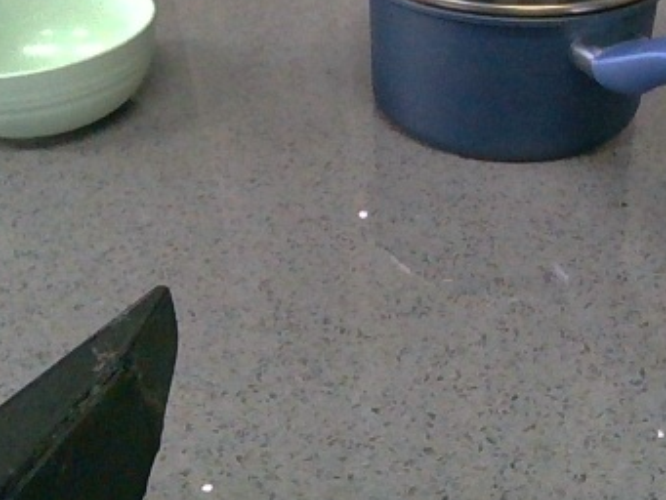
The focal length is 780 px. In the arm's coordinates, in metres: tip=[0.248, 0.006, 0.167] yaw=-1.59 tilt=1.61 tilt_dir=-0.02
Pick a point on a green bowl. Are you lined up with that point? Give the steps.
Green bowl: pixel (28, 81)
Spot straight below the gripper: below the image
Offset right in the image ≈ -0.207 m
Offset up in the image ≈ 0.276 m
Image right, in the arm's axes = (cos(yaw), sin(yaw)) = (cos(-1.59), sin(-1.59)) = (-0.019, -1.000)
Image up, in the arm's axes = (-sin(yaw), cos(yaw)) = (1.000, -0.019)
Move = offset right * image right + offset up * image up = -0.207 * (-0.019, -1.000) + 0.276 * (1.000, -0.019) = (0.280, 0.202) m
Target = tip + move = (0.248, 0.006) + (0.280, 0.202) = (0.528, 0.208) m
Distance to move = sqrt(0.280^2 + 0.202^2) = 0.345 m
Lined up (within 0.02 m)? 0.345 >= 0.02, so no
